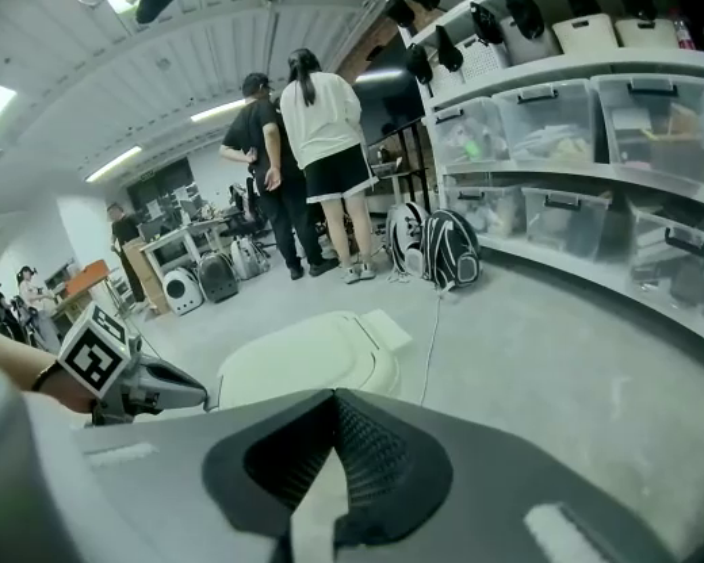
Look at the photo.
Could you estimate how far pixel [215, 136] is from the camera? Reply in plain English. -> Pixel [215, 136] has a depth from the camera of 3.1 metres.
Of pixel [286, 183] and pixel [469, 380], which lies nearer to the camera? Reply in plain English. -> The nearer to the camera, of pixel [286, 183] and pixel [469, 380], is pixel [469, 380].
Which is further into the scene, pixel [385, 195] or pixel [358, 290]? Reply in plain English. -> Between pixel [385, 195] and pixel [358, 290], the more distant from the lens is pixel [385, 195].
Give the 3D distance separating pixel [215, 136] and pixel [385, 195]. Reply in plain English. -> Pixel [385, 195] lies at a distance from pixel [215, 136] of about 3.6 metres.
Can you estimate how far pixel [274, 206] is from pixel [286, 183]? Reply in plain English. -> The straight-line distance between pixel [286, 183] and pixel [274, 206] is 0.2 metres.
Does pixel [274, 206] fall at a range of less than 0.64 metres from the camera? -> no
Depth estimate for pixel [301, 225], please. Reply in plain English. -> Pixel [301, 225] appears at a camera distance of 1.4 metres.
